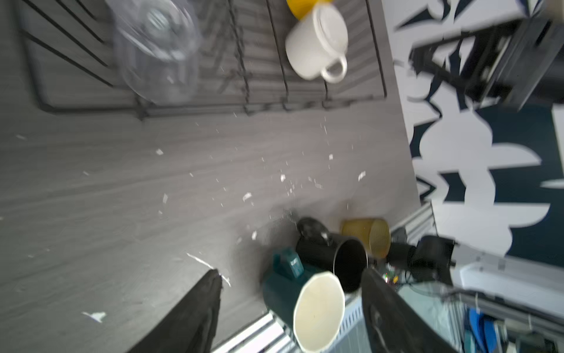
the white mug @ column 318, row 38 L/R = right
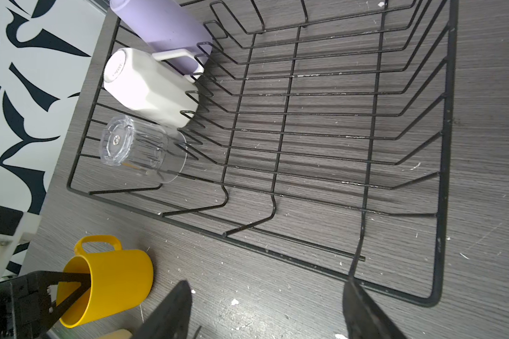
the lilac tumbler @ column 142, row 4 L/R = left
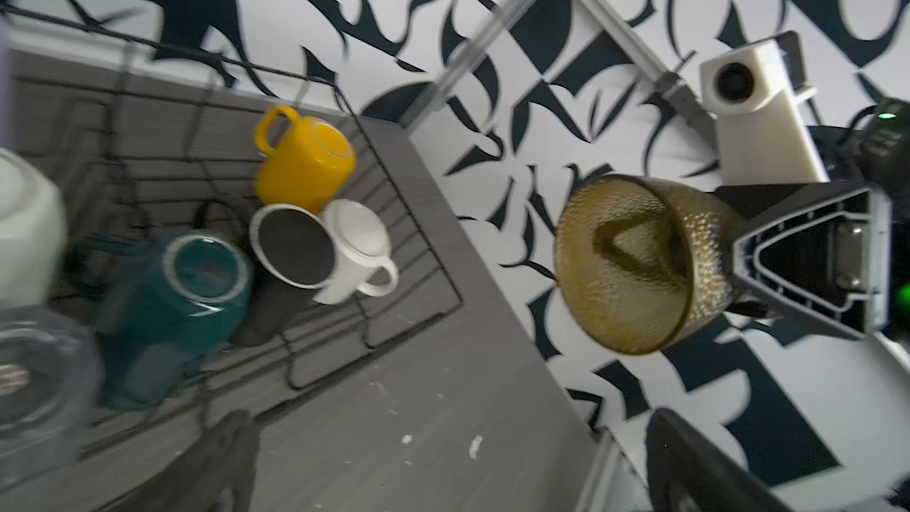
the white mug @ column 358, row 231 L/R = left
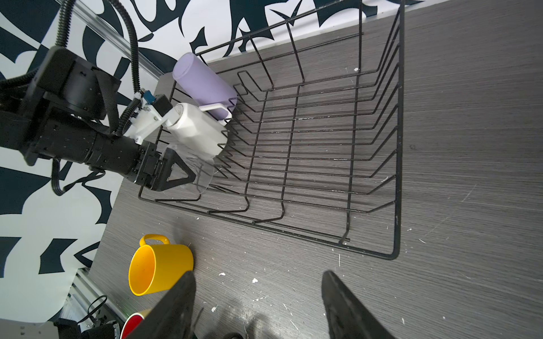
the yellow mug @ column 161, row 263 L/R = left
